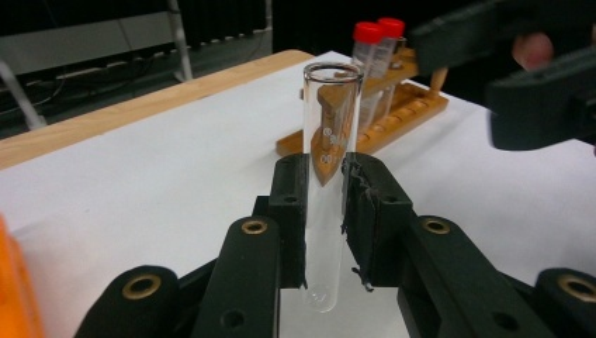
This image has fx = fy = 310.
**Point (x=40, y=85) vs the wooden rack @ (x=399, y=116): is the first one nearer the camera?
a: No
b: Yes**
a: No

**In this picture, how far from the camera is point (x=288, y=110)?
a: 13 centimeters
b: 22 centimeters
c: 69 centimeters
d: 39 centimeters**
d: 39 centimeters

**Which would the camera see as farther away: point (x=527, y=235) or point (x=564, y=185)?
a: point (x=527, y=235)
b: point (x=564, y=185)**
b: point (x=564, y=185)

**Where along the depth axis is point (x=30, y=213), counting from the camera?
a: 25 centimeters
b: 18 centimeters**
a: 25 centimeters

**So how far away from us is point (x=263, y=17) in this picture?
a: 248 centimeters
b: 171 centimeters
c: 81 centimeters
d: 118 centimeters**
a: 248 centimeters

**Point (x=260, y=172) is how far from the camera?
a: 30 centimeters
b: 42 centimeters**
a: 30 centimeters

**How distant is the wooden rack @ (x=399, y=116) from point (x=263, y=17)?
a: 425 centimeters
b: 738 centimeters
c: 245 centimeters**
c: 245 centimeters

